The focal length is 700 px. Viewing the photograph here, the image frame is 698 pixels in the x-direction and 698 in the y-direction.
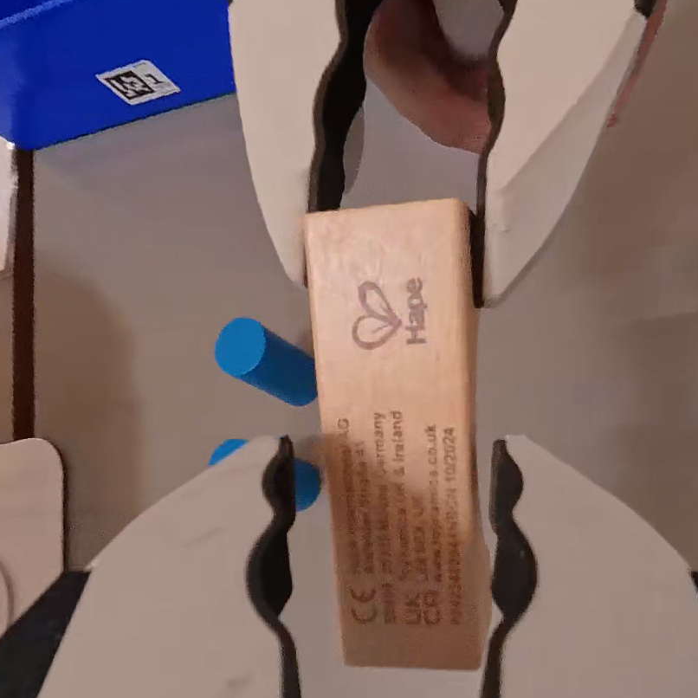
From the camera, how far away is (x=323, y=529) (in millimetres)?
371

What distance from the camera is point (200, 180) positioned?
1.608ft

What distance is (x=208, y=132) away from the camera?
499mm

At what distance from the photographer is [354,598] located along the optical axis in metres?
0.136

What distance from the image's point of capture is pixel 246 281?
1.471 ft
